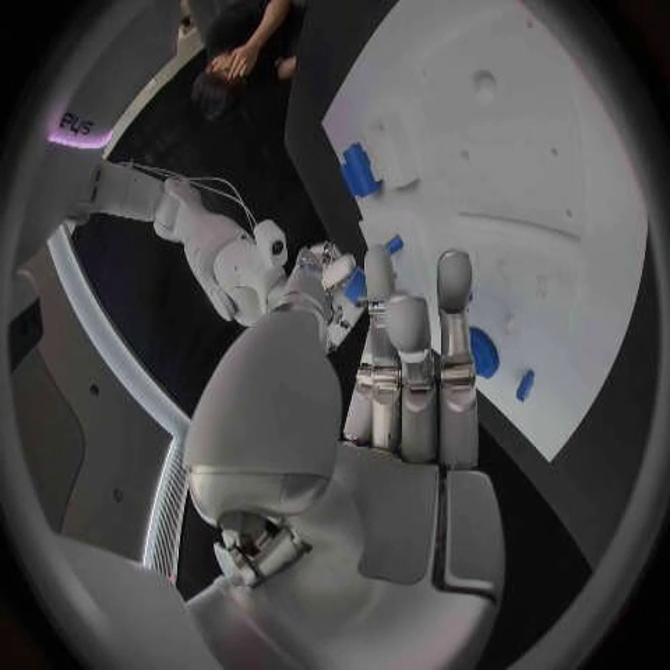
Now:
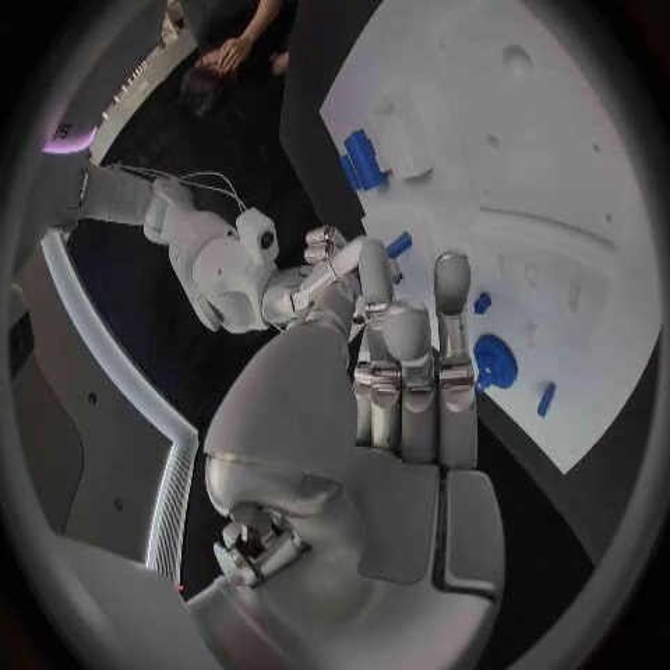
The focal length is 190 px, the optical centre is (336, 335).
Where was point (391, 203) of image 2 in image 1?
[384, 208]
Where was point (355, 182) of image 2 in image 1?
[353, 188]
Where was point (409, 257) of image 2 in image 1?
[401, 258]
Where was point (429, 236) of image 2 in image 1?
[417, 239]
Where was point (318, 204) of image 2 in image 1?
[320, 207]
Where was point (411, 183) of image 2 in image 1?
[400, 192]
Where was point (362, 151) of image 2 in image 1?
[359, 162]
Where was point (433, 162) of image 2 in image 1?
[418, 173]
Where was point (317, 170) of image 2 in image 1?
[319, 176]
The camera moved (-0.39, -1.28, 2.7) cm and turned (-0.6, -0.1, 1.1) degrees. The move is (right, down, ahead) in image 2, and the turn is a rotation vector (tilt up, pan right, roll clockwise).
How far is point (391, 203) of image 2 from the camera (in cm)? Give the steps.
In image 1: (384, 208)
Lens distortion: too large to triangulate
Depth ≈ 22.8 cm
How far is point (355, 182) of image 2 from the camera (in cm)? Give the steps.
In image 1: (353, 188)
Lens distortion: too large to triangulate
Depth ≈ 25.6 cm
